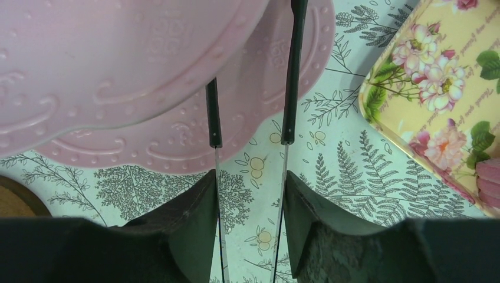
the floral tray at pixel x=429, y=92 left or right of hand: right
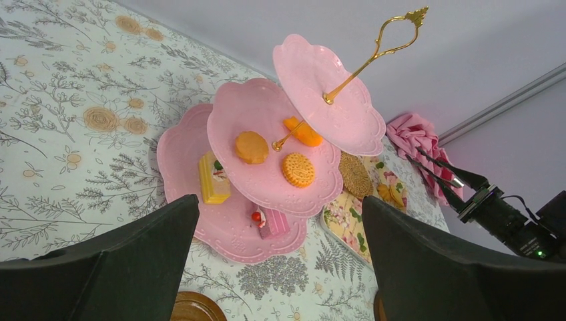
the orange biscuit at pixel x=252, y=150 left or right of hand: left
